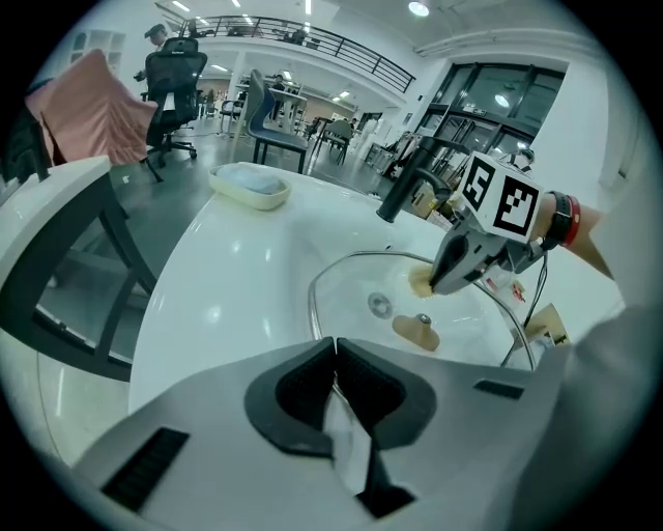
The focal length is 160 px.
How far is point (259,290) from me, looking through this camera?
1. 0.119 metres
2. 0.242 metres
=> 1
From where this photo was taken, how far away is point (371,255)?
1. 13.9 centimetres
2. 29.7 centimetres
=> 2
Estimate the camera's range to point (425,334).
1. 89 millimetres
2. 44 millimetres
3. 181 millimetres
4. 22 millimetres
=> 3
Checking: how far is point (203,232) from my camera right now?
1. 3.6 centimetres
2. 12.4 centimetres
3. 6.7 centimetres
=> 2
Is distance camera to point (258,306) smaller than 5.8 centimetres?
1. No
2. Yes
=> 1
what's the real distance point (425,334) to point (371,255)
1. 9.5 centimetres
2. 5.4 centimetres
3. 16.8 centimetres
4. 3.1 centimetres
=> 3
